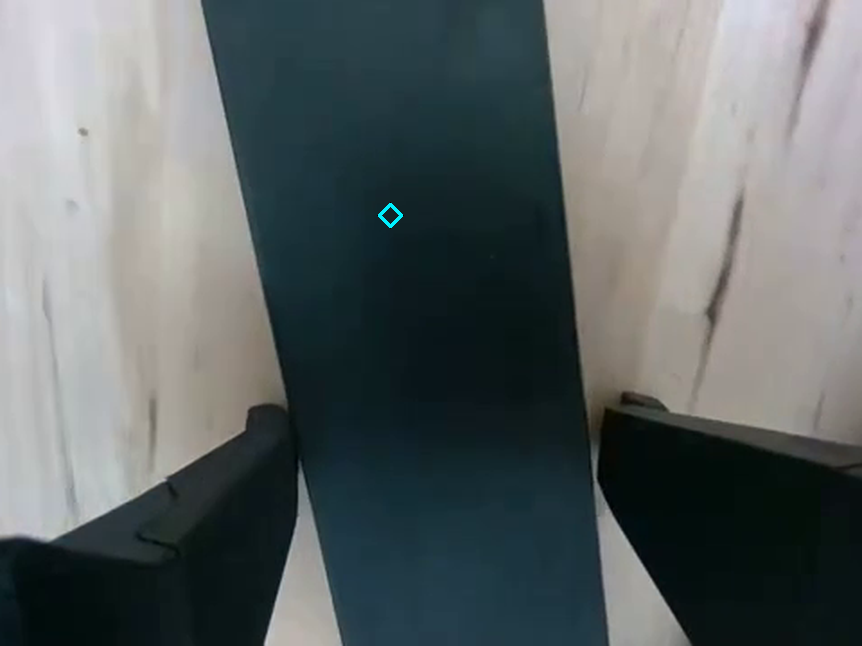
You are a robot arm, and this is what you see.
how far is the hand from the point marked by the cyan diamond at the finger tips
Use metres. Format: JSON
{"estimate_m": 0.042}
